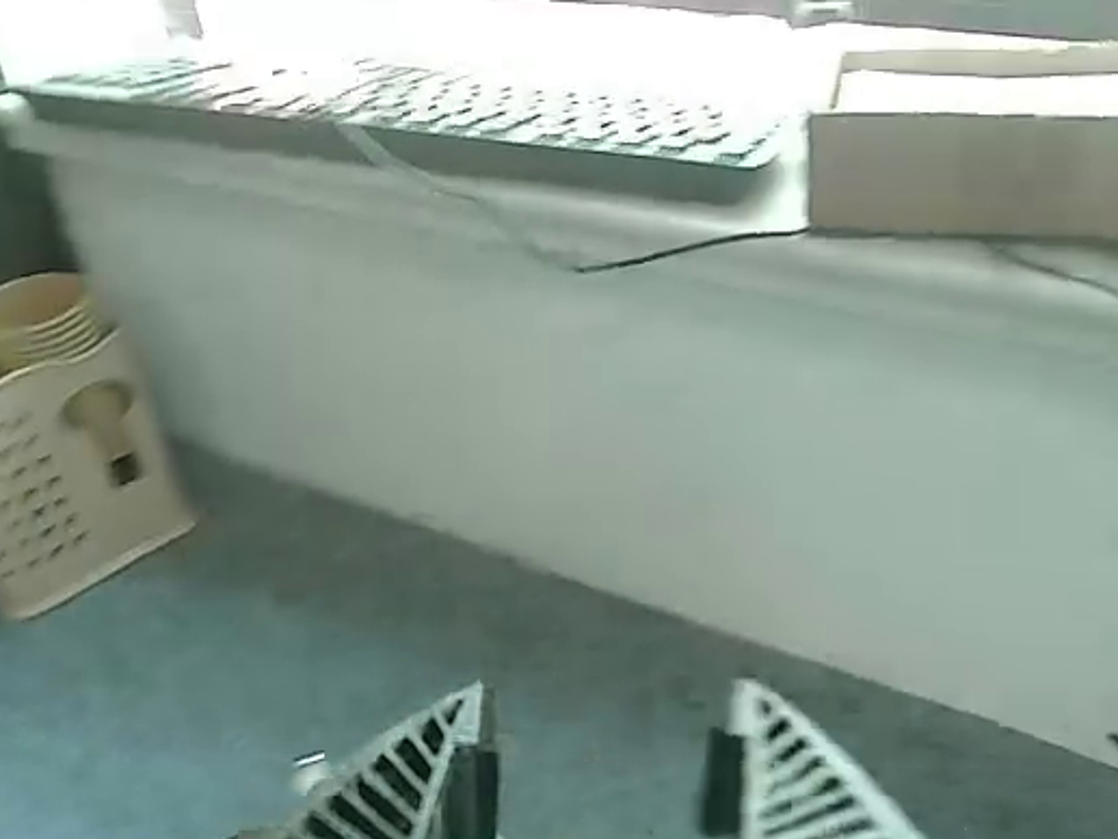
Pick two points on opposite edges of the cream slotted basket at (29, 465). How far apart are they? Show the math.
Real size ≈ 14.5 cm
Opposite edges: (1, 379), (81, 591)
Apparent size = sqrt((81 - 1)^2 + (591 - 379)^2) = 227 px
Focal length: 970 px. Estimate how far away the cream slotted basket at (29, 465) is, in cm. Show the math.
Distance from the camera = focal length * real size / apparent size = 970 * 14.5 / 227 = 62.0 cm
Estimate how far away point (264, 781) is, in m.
0.516
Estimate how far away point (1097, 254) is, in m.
0.388
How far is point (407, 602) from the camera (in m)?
0.633
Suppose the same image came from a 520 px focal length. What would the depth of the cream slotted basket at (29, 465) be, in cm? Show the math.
Distance from the camera = focal length * real size / apparent size = 520 * 14.5 / 227 = 33.2 cm
